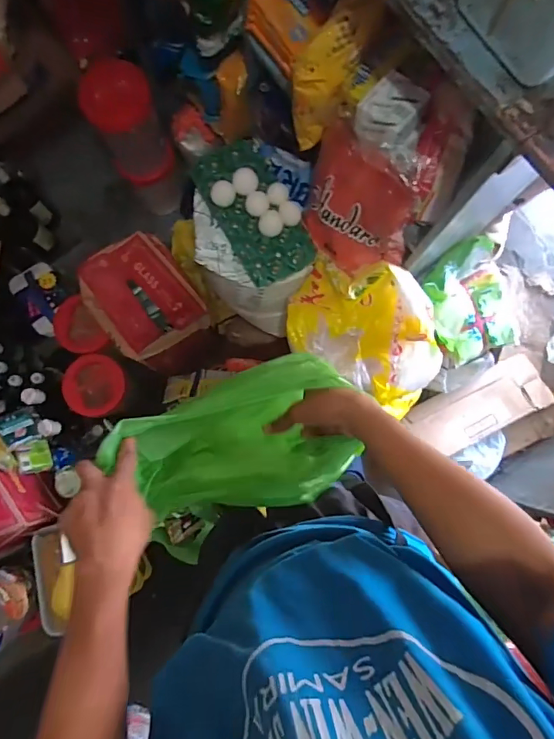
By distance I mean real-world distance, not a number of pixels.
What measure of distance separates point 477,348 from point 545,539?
0.868m

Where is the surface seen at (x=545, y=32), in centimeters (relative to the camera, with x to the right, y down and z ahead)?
(26.0, -32.7, 43.9)

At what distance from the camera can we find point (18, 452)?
1.069m

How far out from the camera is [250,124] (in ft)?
3.577

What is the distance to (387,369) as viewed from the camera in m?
0.909

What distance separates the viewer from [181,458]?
0.604 m

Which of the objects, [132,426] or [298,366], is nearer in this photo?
[132,426]

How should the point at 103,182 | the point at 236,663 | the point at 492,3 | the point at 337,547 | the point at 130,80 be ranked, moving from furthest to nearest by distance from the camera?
the point at 103,182 → the point at 130,80 → the point at 492,3 → the point at 337,547 → the point at 236,663

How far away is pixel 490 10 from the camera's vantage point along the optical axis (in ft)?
1.579

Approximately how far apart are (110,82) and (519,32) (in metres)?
0.891

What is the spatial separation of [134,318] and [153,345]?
0.104 meters

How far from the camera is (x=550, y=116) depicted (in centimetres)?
50.1

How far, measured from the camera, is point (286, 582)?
16.03 inches

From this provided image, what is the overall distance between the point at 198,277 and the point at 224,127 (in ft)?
1.266

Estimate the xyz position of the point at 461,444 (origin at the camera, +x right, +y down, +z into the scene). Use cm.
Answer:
(53.6, 21.8, 132.5)

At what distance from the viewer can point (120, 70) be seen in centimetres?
100.2

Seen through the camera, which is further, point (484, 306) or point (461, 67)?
point (484, 306)

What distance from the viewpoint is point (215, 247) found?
887 mm

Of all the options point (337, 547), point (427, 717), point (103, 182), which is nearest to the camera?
point (427, 717)

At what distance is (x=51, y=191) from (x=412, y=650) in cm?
153.7

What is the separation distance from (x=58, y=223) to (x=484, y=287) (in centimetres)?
126.8

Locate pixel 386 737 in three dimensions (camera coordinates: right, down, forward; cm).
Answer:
(5.6, 18.8, 23.3)

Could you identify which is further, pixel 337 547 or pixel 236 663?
pixel 337 547
